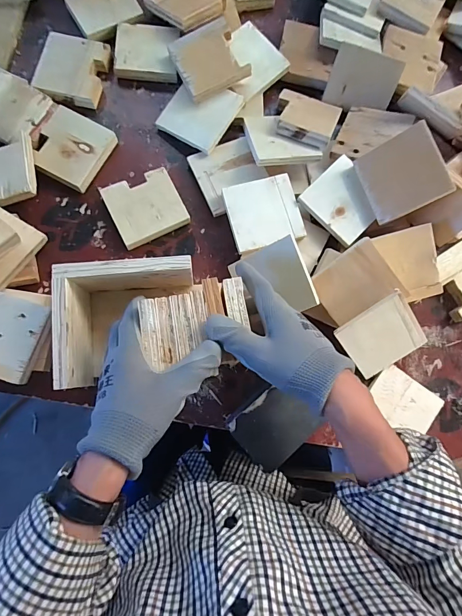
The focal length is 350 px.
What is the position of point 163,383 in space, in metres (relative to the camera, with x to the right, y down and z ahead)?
(-0.060, 0.068, 0.315)

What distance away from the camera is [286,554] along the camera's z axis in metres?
0.289

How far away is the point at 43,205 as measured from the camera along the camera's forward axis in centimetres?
46.3

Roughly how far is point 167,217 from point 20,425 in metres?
0.846

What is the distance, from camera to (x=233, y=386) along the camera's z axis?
0.446m

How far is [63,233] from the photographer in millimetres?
461

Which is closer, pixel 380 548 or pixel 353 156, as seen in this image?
pixel 380 548

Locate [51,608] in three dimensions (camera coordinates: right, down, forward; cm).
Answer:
(-12.9, 21.6, 25.3)

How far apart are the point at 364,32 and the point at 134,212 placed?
1.402 feet

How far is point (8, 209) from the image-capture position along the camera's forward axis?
445 mm

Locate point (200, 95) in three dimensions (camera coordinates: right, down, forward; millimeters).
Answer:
(-40, -282, 467)

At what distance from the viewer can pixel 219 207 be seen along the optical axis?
466 millimetres

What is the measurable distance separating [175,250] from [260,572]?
0.359 metres

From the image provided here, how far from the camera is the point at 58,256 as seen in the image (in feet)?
1.510

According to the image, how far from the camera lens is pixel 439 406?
0.459 metres

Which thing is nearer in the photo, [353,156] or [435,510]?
[435,510]

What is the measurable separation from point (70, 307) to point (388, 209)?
0.387 meters

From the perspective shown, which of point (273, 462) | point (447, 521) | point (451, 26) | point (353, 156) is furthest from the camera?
point (451, 26)

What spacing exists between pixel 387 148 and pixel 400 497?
0.382 metres

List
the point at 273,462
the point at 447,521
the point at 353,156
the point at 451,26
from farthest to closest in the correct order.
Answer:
the point at 451,26 → the point at 353,156 → the point at 273,462 → the point at 447,521

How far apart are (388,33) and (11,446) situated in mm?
1219

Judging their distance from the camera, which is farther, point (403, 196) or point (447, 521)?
point (403, 196)

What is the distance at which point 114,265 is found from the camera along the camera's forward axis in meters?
0.370
